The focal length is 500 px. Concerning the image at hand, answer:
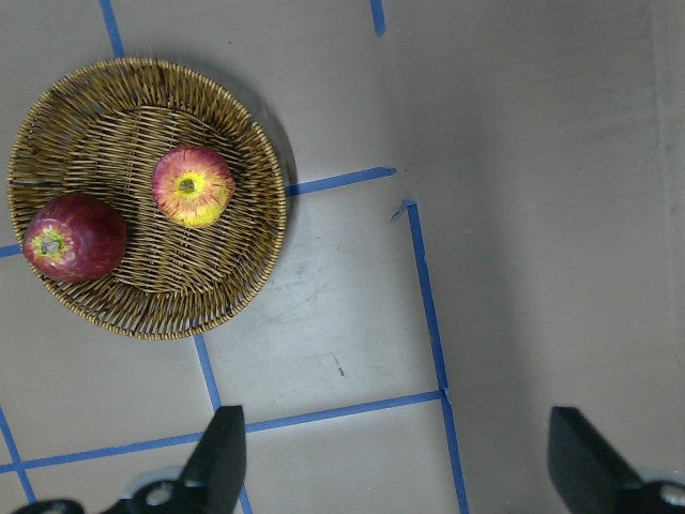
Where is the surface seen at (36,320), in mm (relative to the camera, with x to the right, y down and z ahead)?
(-318, 66, 506)

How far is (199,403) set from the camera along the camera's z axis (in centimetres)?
52.2

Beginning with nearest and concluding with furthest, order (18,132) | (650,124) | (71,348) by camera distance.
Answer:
1. (18,132)
2. (650,124)
3. (71,348)

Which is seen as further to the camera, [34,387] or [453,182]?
[34,387]

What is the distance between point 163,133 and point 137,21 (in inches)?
3.99

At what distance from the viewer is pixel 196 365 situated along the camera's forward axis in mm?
513

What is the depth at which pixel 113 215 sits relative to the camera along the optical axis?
44.1 cm

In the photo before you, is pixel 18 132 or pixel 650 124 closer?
pixel 18 132

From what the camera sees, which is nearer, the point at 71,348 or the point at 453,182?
the point at 453,182

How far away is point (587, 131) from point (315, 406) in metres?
0.381

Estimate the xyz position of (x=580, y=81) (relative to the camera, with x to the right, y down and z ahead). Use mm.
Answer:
(213, -159, 452)

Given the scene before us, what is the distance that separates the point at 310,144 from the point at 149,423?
340 millimetres

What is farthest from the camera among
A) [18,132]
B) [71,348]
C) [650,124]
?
[71,348]

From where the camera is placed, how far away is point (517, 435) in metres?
0.524

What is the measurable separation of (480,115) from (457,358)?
241 millimetres

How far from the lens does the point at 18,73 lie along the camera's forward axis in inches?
17.97

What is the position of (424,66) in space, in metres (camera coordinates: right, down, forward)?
(0.070, -0.172, 0.450)

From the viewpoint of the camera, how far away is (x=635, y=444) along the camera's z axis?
20.66 inches

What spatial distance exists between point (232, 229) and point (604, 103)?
14.40 inches

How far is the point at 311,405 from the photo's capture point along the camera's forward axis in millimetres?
520

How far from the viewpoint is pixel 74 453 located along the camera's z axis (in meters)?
0.536

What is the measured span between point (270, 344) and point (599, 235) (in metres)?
0.343

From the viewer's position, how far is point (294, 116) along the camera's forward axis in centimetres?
46.1
